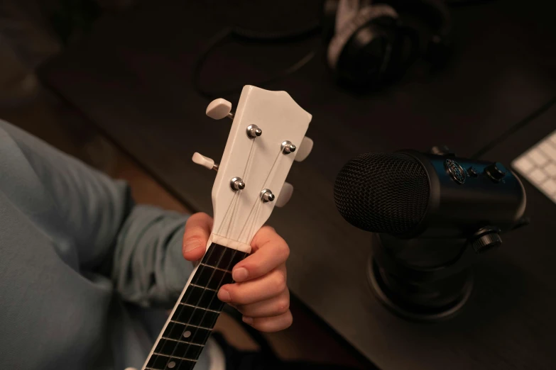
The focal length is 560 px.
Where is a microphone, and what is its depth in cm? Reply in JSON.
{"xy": [427, 194], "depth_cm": 47.5}
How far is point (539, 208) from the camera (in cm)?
64.3
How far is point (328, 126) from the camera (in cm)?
73.9
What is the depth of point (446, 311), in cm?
58.9
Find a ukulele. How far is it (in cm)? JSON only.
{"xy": [235, 210], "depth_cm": 51.6}
